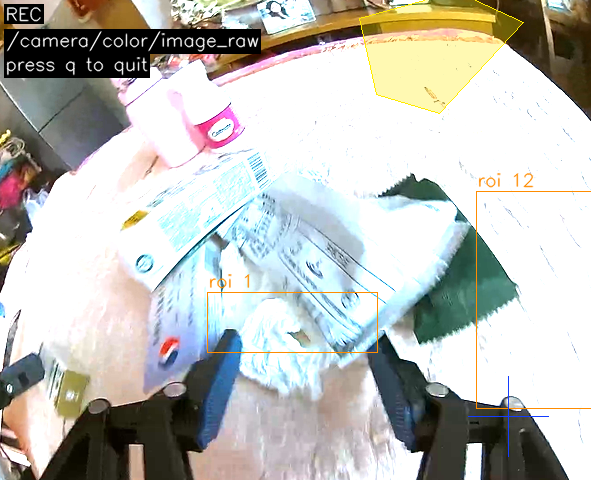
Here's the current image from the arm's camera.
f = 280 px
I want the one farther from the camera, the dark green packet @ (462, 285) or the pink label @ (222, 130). My answer is the pink label.
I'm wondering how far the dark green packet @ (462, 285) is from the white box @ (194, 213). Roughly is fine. Roughly 6 in in a straight line.
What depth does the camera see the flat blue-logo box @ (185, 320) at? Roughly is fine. I'd estimate 5 in.
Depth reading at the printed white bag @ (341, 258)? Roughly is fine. 4 in.
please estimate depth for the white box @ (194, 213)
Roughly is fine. About 6 in from the camera.
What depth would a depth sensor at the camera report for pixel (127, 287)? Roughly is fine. The depth is 9 in.
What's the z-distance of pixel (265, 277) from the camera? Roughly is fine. The camera is 6 in from pixel (265, 277).
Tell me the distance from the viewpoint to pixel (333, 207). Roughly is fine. About 4 in from the camera.
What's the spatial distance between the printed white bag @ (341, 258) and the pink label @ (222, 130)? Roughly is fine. Roughly 9 in.
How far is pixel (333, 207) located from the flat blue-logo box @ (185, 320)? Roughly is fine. Around 4 in, point to point.
